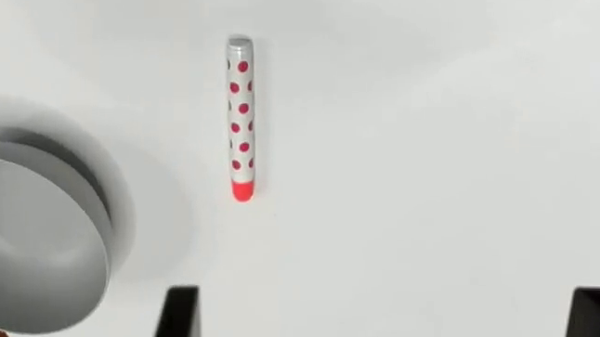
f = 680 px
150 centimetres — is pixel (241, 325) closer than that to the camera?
Yes.
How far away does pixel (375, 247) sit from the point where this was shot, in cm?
About 57.3 centimetres.
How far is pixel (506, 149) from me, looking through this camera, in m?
About 0.523 metres.
